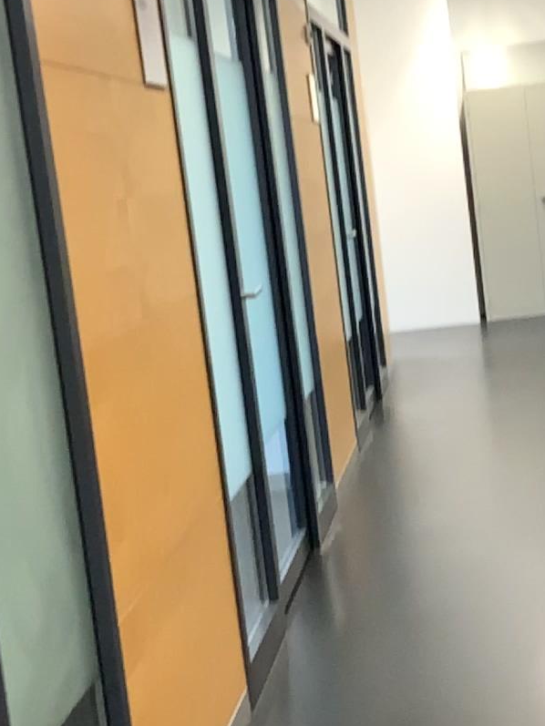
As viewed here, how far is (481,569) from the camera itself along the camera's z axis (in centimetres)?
469

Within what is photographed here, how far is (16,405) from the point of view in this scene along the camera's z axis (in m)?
2.38

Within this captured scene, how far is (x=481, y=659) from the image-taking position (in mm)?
3901

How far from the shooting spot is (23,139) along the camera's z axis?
2509 millimetres

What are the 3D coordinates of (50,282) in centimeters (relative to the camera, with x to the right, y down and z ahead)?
(-38, -14, 257)

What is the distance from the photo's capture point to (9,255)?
2446mm

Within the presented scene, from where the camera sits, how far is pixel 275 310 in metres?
4.60

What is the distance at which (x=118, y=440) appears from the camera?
9.30ft

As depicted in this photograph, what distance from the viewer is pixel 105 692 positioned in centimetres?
264

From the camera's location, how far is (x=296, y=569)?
468cm
